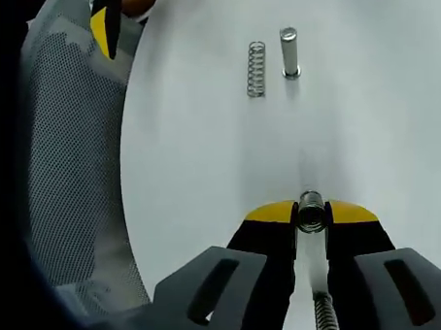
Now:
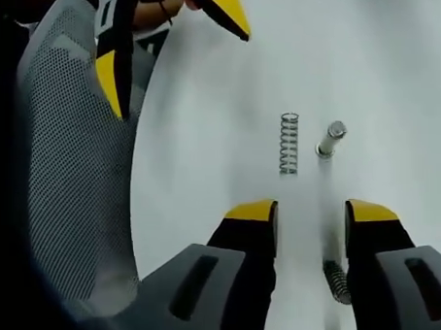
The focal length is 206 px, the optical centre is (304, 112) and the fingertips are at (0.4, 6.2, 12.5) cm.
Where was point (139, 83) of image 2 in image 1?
[127, 51]
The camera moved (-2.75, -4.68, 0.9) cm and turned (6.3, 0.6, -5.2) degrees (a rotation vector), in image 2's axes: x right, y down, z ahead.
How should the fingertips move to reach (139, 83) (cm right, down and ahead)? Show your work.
Same point in image 1: (127, 51)
Lens distortion: too large to triangulate
Depth by eye ~ 19.6 cm
Right of the camera ~ -20.8 cm
Down from the camera ~ -3.6 cm
Offset = (right, down, depth) - fingertips = (-20.8, -3.6, 19.6) - (0.4, 6.2, 12.5) = (-21.2, -9.8, 7.1) cm
Would closing now pinch that exact spot? no
